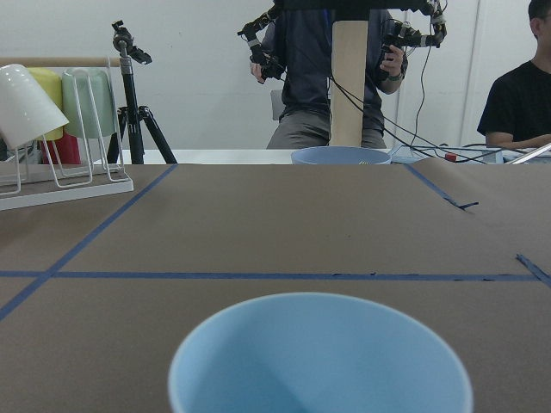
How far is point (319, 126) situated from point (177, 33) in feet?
4.390

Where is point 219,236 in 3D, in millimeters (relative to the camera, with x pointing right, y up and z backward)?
(-58, -28, -405)

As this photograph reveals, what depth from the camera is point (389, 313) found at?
18.3 centimetres

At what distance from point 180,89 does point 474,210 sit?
227.7 cm

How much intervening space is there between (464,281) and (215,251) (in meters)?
0.212

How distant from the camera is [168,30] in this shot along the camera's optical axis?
2.352 meters

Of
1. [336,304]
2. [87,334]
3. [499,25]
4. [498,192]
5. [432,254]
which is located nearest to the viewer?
[336,304]

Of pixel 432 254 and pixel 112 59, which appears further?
pixel 112 59

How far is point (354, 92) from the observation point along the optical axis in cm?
122.4

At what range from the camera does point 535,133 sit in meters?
1.554

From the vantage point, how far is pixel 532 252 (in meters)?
0.362

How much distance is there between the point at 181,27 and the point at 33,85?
2.108 meters

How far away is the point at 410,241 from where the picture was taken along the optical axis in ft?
1.277

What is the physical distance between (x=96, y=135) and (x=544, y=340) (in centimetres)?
54.9

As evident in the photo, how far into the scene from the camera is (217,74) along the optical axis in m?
2.434

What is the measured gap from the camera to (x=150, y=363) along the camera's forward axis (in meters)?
0.231

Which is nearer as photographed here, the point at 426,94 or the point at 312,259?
the point at 312,259

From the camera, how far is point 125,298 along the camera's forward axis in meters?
0.295

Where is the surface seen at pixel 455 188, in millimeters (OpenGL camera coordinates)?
(250, 29, -558)

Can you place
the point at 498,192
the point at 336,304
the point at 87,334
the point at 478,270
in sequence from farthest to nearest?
the point at 498,192, the point at 478,270, the point at 87,334, the point at 336,304

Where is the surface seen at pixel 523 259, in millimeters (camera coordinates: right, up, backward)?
(217, -44, -349)

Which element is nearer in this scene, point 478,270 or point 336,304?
point 336,304

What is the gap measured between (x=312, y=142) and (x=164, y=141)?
727mm
